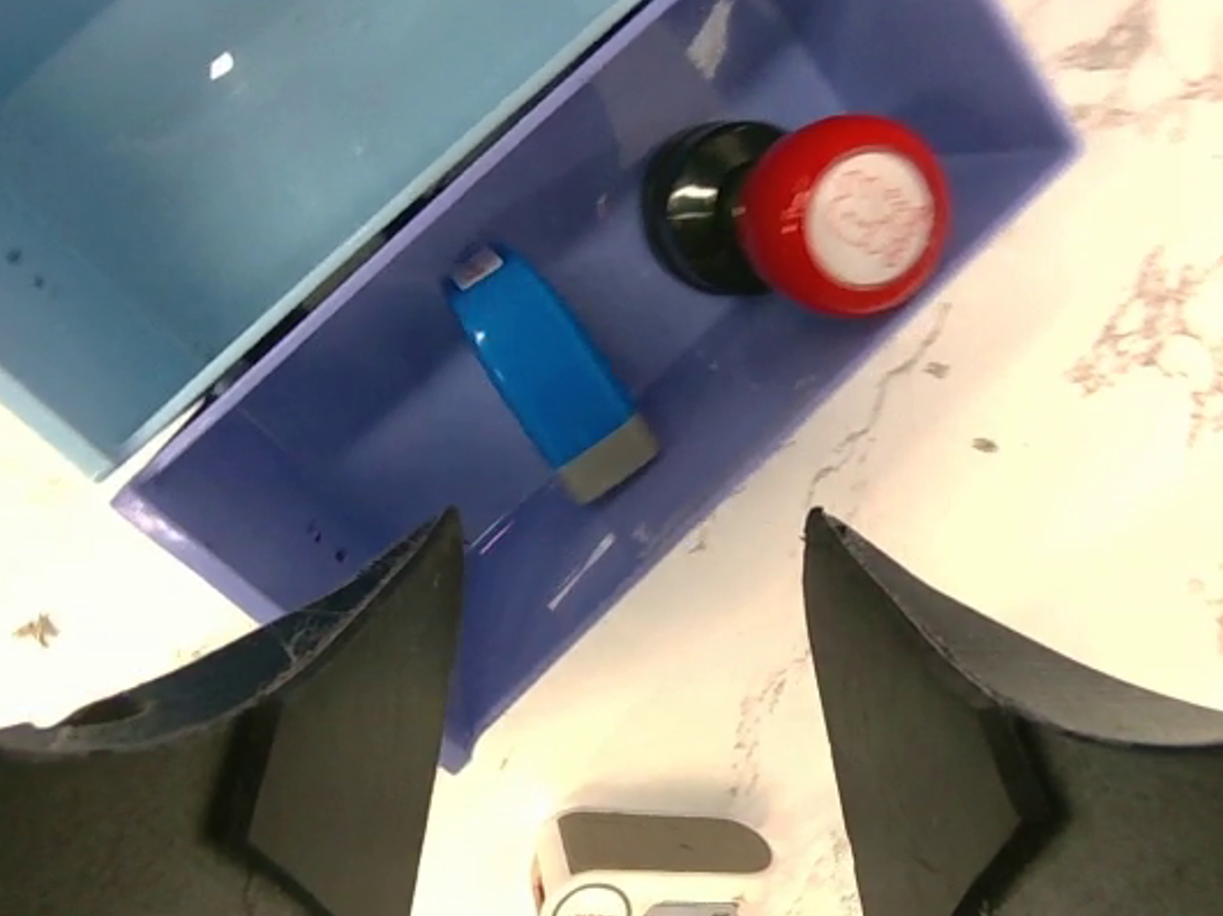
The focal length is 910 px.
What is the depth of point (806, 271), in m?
0.15
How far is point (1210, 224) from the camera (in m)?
0.27
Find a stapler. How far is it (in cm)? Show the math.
Location: (635, 889)
Opposite edges: (536, 887), (753, 887)
Size in the image = 753 - 536 = 217 px
Real size ≈ 5.7 cm
Depth = focal length × real size / size in the image = 910 × 5.7 / 217 = 23.9 cm
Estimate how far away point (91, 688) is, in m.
0.21
